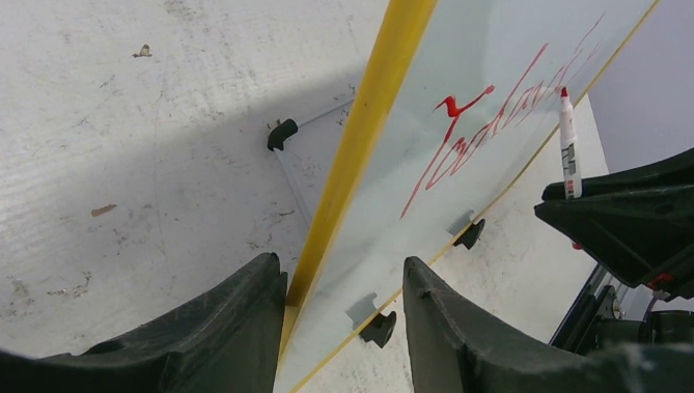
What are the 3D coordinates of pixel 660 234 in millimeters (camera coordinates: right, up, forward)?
(192, -23, 267)

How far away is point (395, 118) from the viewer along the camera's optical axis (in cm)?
9.7

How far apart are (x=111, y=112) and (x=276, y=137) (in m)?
0.10

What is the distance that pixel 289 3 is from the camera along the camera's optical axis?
13.02 inches

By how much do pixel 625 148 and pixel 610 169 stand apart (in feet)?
0.15

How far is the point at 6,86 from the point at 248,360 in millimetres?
197

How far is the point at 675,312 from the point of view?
526mm

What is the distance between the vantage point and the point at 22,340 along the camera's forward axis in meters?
0.20

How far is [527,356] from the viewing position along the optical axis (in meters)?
0.06

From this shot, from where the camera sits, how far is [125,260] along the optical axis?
0.24 metres

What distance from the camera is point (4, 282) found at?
20.2cm

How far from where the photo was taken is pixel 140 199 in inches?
9.67

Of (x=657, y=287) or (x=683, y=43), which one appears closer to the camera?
(x=657, y=287)

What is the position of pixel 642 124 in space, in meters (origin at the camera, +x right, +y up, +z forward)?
(0.497, 0.120, 0.742)

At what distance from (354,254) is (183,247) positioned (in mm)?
145

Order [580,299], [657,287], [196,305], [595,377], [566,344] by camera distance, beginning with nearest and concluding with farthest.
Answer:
[595,377]
[196,305]
[657,287]
[566,344]
[580,299]

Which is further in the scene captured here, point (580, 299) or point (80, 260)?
point (580, 299)

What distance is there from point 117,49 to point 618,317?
2.340 ft

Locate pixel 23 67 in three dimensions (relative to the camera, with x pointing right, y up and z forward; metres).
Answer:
(-0.155, 0.061, 0.218)

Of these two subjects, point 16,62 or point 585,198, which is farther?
point 585,198

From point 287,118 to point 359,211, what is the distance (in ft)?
0.69

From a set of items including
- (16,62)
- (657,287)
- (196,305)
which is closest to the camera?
(196,305)

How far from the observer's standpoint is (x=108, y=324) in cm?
22.7
